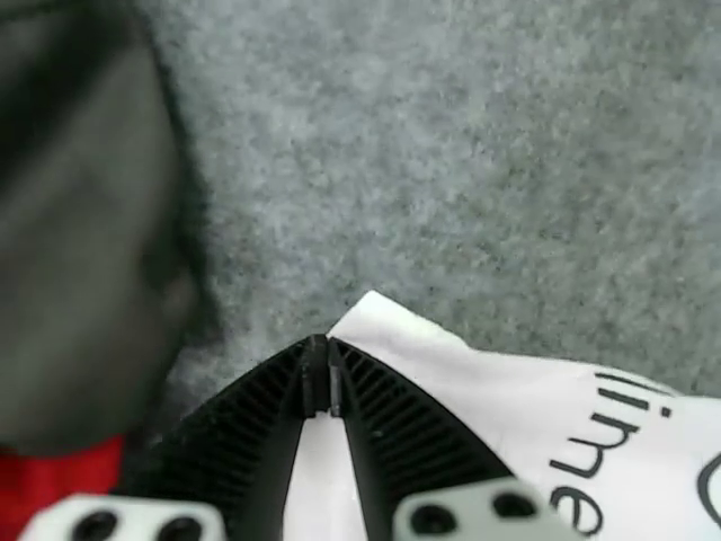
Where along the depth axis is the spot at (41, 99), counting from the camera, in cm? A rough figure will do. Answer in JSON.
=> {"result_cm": 10}
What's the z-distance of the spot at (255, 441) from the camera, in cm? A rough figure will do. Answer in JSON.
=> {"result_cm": 9}
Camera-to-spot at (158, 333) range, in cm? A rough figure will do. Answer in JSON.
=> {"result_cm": 11}
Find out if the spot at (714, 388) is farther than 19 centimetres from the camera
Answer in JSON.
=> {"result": false}
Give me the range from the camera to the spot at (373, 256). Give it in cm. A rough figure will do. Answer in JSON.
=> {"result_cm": 12}
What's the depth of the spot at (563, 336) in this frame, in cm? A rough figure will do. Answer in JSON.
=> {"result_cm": 13}
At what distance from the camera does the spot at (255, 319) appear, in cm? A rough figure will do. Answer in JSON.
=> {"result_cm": 12}
